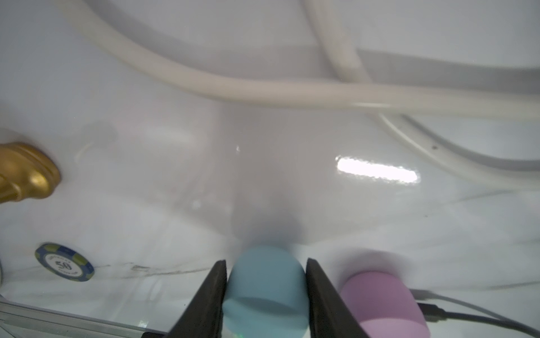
how far away is the blue headset case at 264,293 from the lilac case at 380,304
(Unit: millimeters)
=> ~62mm
Let me know the depth of the lilac case at 380,304. (Unit: millimeters)
=> ~93mm
dist the poker chip at 64,261 to the surface at 72,247? (Unit: millimeters)
=> ~22mm
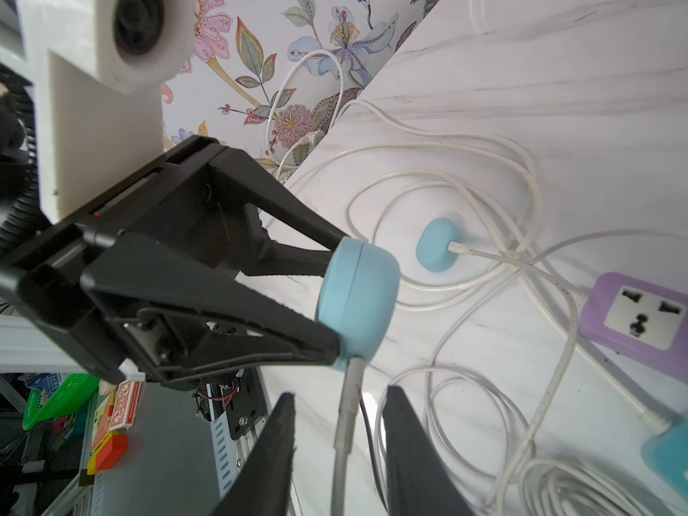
how far away is the case at 357,299 from the surface at 302,266
(Unit: millimeters)
=> ~60mm
Let me know the depth of the case at 357,299. (Unit: millimeters)
=> ~98mm
dist the surface at 274,91 to the surface at 128,284? (Unit: millimeters)
=> ~587mm
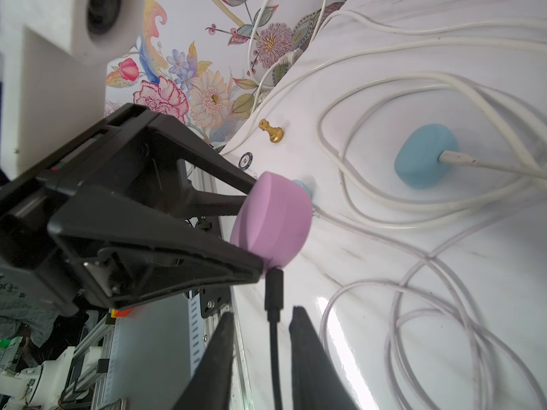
how far away is the surface at 55,232 from the lilac earbud case at 270,224
(Unit: millimeters)
=> ~73mm
Let me know the depth of the lilac earbud case at 270,224. (Unit: millimeters)
=> ~91mm
dist the surface at 325,356 to the black USB plug at 274,287? (Unit: millimeters)
=> ~30mm
